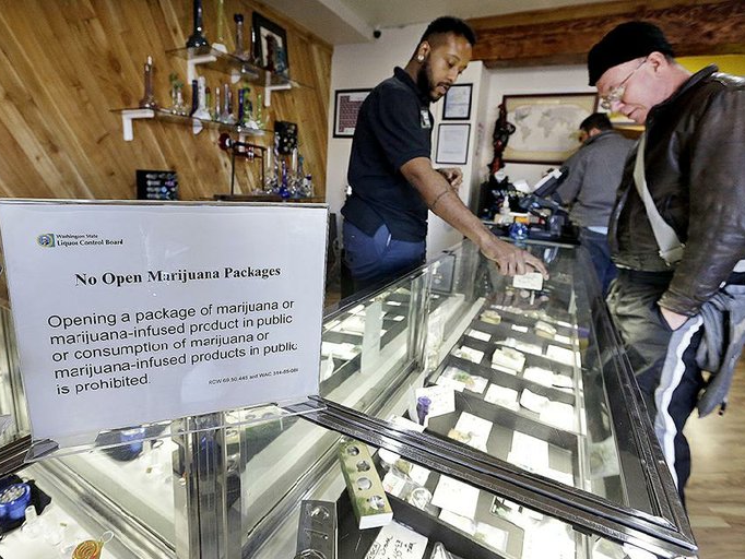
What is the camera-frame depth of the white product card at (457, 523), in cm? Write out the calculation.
Edge pixels: (439, 513), (475, 529)
True span across the view ≈ 5.8 cm
Apparent span = √((475 - 439)² + (529 - 513)²) = 39 px
Focal length ≈ 400 px
Distance = focal length · true span / apparent span = 400 · 5.8 / 39 = 59.5 cm
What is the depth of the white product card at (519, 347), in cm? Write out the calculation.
Edge pixels: (496, 341), (542, 354)
True span across the view ≈ 16.0 cm
Apparent span = √((542 - 496)² + (354 - 341)²) = 48 px
Distance = focal length · true span / apparent span = 400 · 16.0 / 48 = 133.3 cm
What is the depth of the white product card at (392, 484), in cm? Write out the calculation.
Edge pixels: (382, 480), (404, 488)
True span across the view ≈ 3.6 cm
Apparent span = √((404 - 382)² + (488 - 480)²) = 23 px
Distance = focal length · true span / apparent span = 400 · 3.6 / 23 = 62.6 cm
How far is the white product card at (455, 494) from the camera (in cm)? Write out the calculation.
Edge pixels: (434, 490), (477, 505)
True span across the view ≈ 6.6 cm
Apparent span = √((477 - 434)² + (505 - 490)²) = 46 px
Distance = focal length · true span / apparent span = 400 · 6.6 / 46 = 57.4 cm
